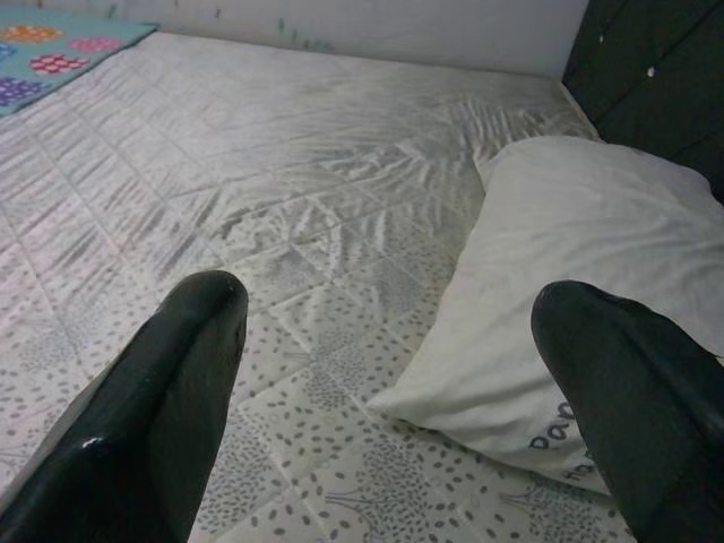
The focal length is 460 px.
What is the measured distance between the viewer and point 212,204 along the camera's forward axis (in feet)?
2.33

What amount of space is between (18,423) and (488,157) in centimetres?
85.5

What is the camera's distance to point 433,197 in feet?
2.63

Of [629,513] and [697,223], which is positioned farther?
[697,223]

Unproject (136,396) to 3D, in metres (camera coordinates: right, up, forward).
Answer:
(-0.031, -0.016, 0.060)

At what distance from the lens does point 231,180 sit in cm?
76.7

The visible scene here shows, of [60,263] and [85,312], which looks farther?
[60,263]

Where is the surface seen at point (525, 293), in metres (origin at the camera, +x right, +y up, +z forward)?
(0.149, -0.019, 0.435)

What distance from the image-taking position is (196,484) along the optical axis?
2.99 inches

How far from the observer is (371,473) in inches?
16.44

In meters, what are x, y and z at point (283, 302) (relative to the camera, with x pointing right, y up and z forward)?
(-0.106, -0.037, 0.570)

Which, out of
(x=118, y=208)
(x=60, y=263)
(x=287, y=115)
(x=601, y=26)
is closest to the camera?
(x=60, y=263)

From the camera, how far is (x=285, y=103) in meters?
1.04

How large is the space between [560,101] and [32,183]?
1194 mm

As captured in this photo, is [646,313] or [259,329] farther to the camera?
[259,329]

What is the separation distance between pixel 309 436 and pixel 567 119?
1.03 meters

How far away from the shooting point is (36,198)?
0.67 metres

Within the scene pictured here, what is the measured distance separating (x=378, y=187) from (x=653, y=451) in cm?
76.0

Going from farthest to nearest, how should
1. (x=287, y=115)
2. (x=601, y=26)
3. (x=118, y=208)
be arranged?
(x=601, y=26) → (x=287, y=115) → (x=118, y=208)

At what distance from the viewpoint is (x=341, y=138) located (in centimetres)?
93.5

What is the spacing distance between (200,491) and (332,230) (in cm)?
62.5

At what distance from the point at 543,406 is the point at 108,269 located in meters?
0.53

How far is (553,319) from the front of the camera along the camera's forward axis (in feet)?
0.32
